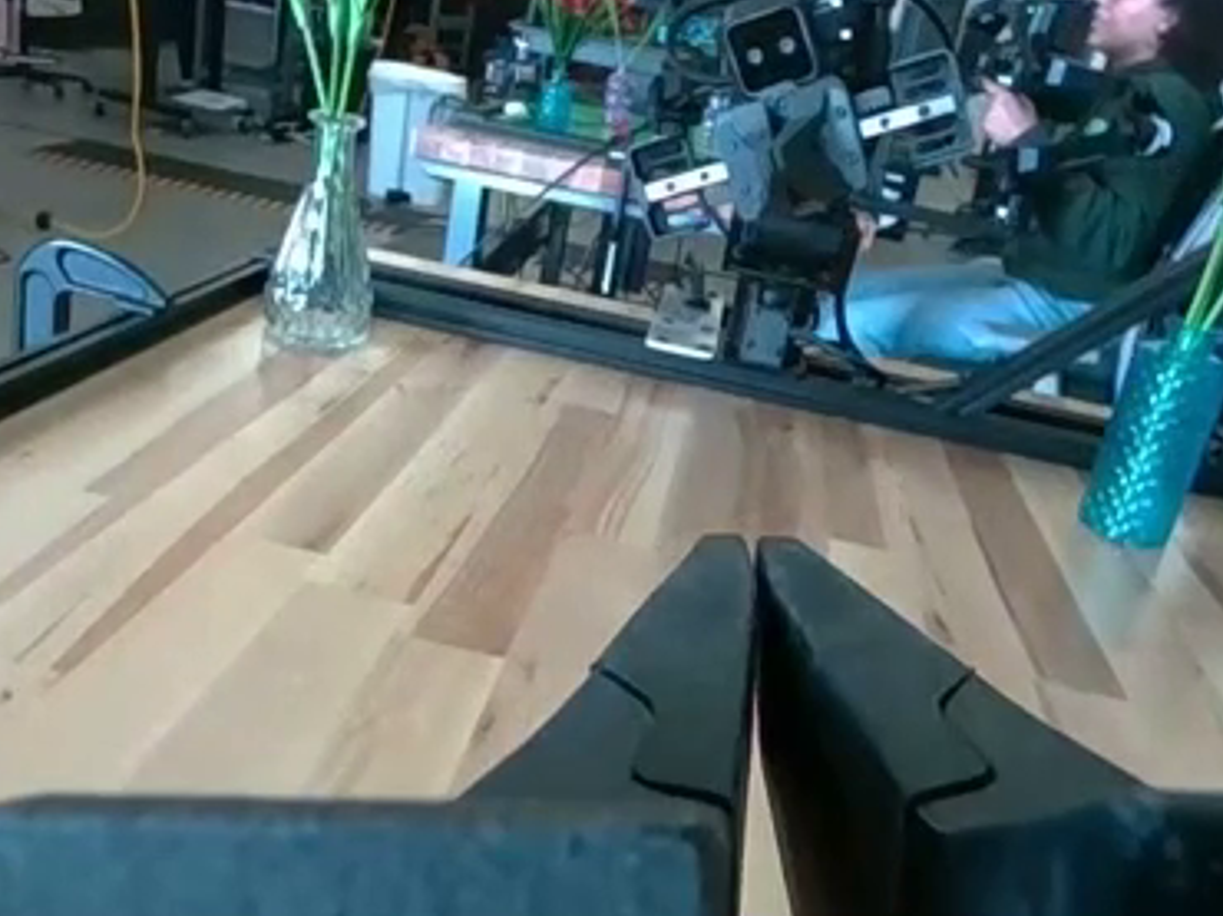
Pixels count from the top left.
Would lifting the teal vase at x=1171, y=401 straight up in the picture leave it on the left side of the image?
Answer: No.
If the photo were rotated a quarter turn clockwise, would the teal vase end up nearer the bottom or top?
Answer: Bottom.
